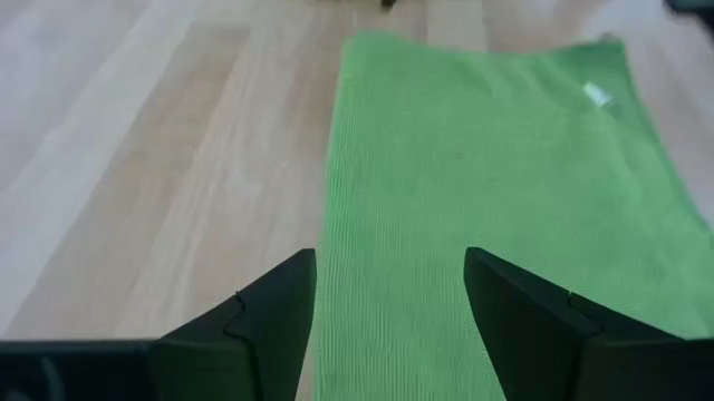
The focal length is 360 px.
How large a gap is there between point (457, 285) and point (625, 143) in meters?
0.156

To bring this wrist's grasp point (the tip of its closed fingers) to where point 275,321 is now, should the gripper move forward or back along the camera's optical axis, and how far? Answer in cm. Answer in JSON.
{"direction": "back", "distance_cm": 4.1}

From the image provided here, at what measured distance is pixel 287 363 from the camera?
7.7 centimetres

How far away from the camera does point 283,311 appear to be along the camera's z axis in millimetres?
74

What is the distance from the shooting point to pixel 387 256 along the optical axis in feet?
0.605

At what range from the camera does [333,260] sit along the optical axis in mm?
182

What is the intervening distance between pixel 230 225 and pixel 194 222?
0.063 ft

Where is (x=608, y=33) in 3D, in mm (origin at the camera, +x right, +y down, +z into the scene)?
(204, -140, 293)

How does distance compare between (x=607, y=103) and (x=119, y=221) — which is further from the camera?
(x=607, y=103)

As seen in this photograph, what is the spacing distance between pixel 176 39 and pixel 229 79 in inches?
2.62

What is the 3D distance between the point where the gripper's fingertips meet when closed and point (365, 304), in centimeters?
6.8

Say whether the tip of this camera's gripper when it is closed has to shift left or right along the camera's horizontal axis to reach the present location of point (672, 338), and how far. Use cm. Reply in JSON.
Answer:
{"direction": "right", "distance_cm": 3.9}

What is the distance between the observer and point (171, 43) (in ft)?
0.889

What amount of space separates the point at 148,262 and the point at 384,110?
0.163 m

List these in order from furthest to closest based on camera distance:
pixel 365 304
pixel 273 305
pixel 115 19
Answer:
pixel 115 19 > pixel 365 304 > pixel 273 305

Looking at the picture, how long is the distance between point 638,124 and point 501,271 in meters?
0.227

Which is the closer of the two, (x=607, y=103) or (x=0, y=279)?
(x=0, y=279)

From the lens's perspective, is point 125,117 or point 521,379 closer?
point 521,379

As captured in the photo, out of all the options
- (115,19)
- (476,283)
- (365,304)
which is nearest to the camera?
(476,283)

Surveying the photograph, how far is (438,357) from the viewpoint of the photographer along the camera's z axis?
15.9 centimetres

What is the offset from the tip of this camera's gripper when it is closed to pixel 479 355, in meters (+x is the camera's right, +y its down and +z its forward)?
(0.043, 0.049, 0.050)

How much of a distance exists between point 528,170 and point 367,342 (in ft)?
0.454

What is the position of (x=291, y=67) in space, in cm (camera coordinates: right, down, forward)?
(-4.9, -9.9, 26.0)

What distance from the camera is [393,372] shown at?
155mm

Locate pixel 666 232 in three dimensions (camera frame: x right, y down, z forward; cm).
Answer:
(16.8, 1.6, 19.6)

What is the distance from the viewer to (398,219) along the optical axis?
0.642ft

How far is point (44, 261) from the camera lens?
17.8cm
